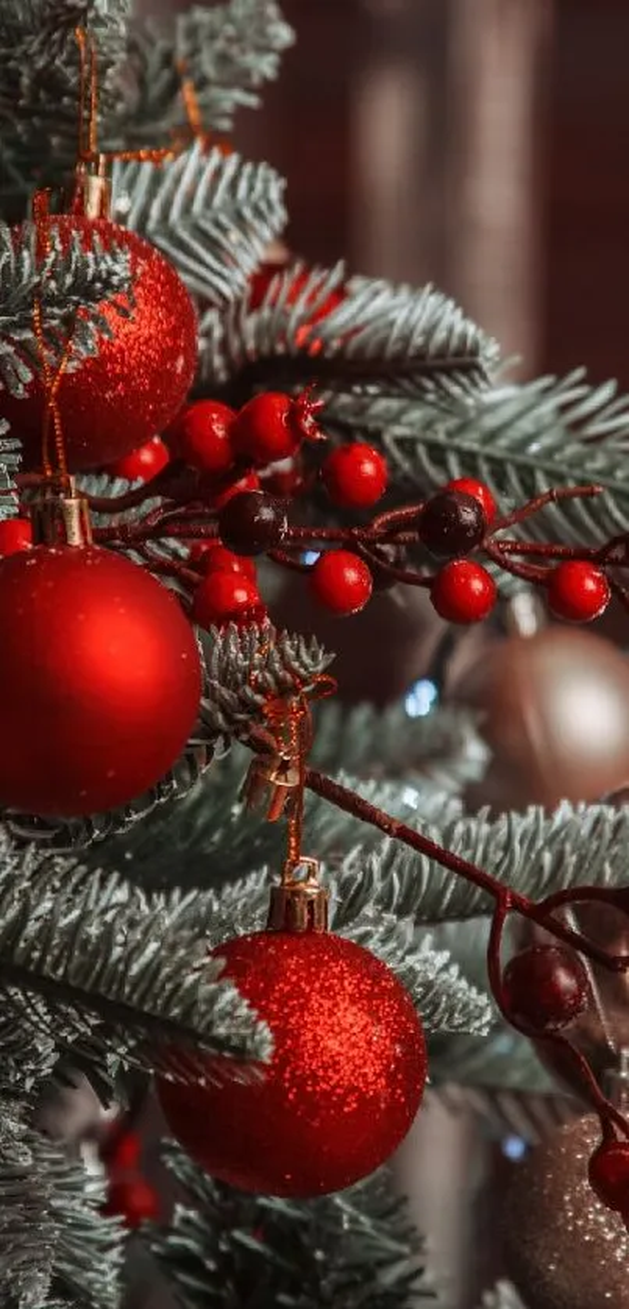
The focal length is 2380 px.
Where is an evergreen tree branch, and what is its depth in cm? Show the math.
Pixel: (203, 216)
Endpoints: (116, 166), (262, 253)
Span in pixels = sqrt((262 - 116)^2 + (253 - 166)^2) = 170 px
Actual span: about 4.9 cm
Depth = focal length * actual span / span in pixels = 2380 * 4.9 / 170 = 68.6 cm
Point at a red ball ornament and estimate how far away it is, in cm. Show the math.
Pixel: (309, 1069)
Endpoints: (256, 1191), (359, 947)
Span in pixels = sqrt((359 - 256)^2 + (1191 - 947)^2) = 265 px
Actual span: about 5.7 cm
Depth = focal length * actual span / span in pixels = 2380 * 5.7 / 265 = 51.2 cm
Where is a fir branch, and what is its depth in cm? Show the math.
Pixel: (344, 342)
Endpoints: (203, 339), (493, 345)
Span in pixels = sqrt((493 - 203)^2 + (345 - 339)^2) = 290 px
Actual span: about 8.4 cm
Depth = focal length * actual span / span in pixels = 2380 * 8.4 / 290 = 68.9 cm
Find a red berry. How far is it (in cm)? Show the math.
Pixel: (545, 986)
Endpoints: (545, 946), (545, 1030)
Span in pixels = 1030 - 946 = 84 px
Actual span: about 1.8 cm
Depth = focal length * actual span / span in pixels = 2380 * 1.8 / 84 = 51.0 cm
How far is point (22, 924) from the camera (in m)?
0.508
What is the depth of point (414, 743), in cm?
89.1
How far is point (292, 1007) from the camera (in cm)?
51.1
